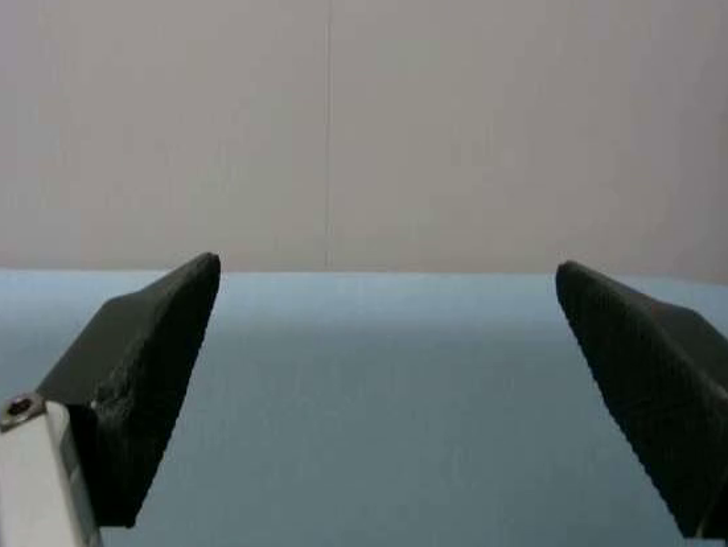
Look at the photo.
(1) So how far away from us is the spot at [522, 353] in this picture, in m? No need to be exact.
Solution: about 0.53 m
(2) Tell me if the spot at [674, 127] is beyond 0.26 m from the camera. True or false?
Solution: true
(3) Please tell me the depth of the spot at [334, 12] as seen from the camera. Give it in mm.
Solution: about 551 mm
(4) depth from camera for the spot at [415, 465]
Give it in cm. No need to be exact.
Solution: about 53 cm
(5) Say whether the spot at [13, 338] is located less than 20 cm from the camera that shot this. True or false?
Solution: false
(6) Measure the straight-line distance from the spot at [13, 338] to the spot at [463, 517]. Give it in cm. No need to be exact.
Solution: about 56 cm
